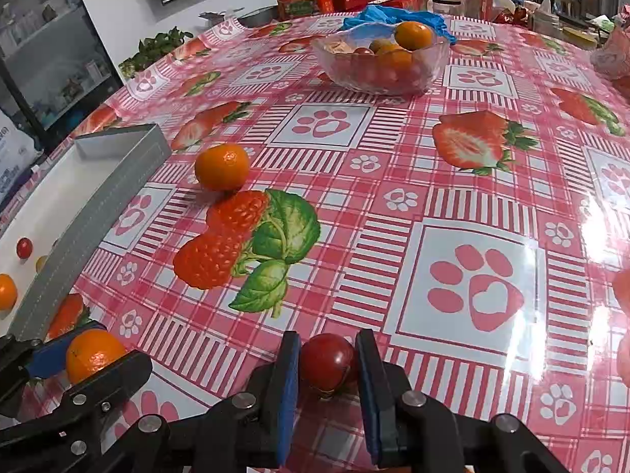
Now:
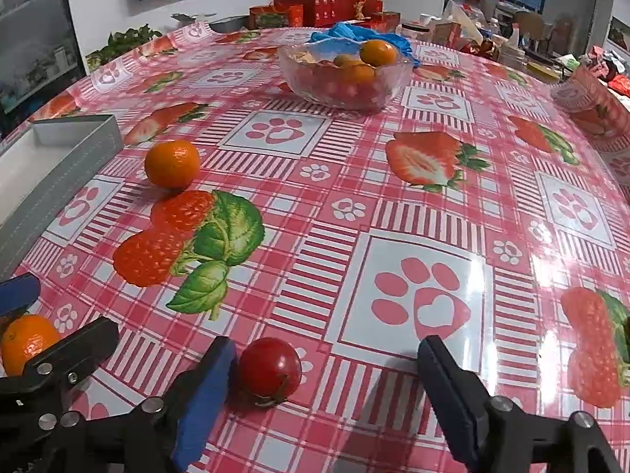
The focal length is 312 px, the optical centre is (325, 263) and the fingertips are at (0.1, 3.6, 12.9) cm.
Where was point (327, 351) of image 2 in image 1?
[386, 343]
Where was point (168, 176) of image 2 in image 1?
[220, 180]
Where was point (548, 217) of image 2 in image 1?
[598, 194]
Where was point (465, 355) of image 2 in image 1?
[519, 342]
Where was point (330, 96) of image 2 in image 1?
[372, 84]
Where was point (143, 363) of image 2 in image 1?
[209, 363]
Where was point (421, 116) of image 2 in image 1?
[464, 96]
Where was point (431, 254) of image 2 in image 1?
[484, 240]
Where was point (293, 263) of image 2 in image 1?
[350, 257]
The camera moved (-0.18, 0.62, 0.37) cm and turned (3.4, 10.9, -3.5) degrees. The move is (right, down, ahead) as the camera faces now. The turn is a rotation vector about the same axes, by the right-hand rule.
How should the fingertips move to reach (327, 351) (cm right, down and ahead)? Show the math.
Match in image 1: (386, 343)
Lens distortion: small
Corrected for the turn = (386, 343) rotated by (-3.4, -10.9, 3.5) degrees = (321, 363)
Shift in y = 363 − 351 = 12 px
Pixels from centre = 363 − 263 = 100 px
Depth = (focal length × move down − pixels from centre × move ahead) / shift = (312 × 0.62 − 100 × 0.37) / 12 = (193.44 − 37) / 12 = 156.44 / 12 = 13.0 cm
Right of the camera = (x − centre x) × depth / focal length = (327 − 325) × 13.0 / 312 = 0.1 cm
Down from the camera = (y − centre y) × depth / focal length = (351 − 263) × 13.0 / 312 = 3.7 cm
From the fingertips = (right, down, depth) − fingertips = (0.1, 3.7, 13.0) − (0.1, 3.6, 12.9) = (0.0, 0.1, 0.1) cm
Is that point where the fingertips would close? yes
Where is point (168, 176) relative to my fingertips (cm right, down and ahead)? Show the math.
Match in image 1: (220, 180)
Lens distortion: too large to triangulate
Estimated depth ≈ 17.2 cm
Right of the camera ≈ -9.8 cm
Down from the camera ≈ -5.4 cm
From the fingertips = (right, down, depth) − fingertips = (-9.8, -5.4, 17.2) − (0.1, 3.6, 12.9) = (-9.9, -9.0, 4.3) cm
Is that point where the fingertips would close? no
